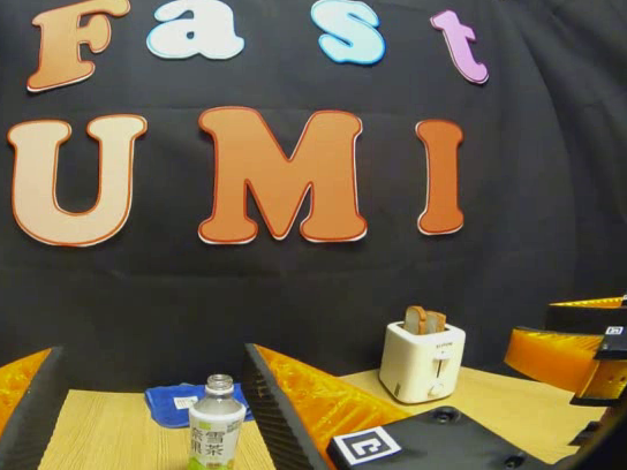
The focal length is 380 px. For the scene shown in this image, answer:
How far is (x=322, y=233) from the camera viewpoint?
0.763 metres

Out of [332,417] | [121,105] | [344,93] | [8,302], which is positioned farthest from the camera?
[344,93]

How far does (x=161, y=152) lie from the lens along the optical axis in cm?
65.3

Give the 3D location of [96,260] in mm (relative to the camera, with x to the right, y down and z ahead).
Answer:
(-395, 64, 594)

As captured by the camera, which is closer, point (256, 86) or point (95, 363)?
point (95, 363)

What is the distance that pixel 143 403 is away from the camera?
616mm

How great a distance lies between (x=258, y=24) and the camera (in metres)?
0.791

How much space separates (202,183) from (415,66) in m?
0.678

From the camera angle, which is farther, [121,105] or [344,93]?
[344,93]

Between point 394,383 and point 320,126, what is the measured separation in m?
0.625

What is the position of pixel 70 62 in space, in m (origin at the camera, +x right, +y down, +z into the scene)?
(-0.538, -0.471, 0.638)

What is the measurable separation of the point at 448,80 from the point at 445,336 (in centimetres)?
70.1

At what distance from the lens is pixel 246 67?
29.65 inches

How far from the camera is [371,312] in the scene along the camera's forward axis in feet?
2.736

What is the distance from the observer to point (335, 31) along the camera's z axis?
85.4 centimetres

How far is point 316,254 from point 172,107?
456 millimetres

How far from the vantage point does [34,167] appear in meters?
0.566
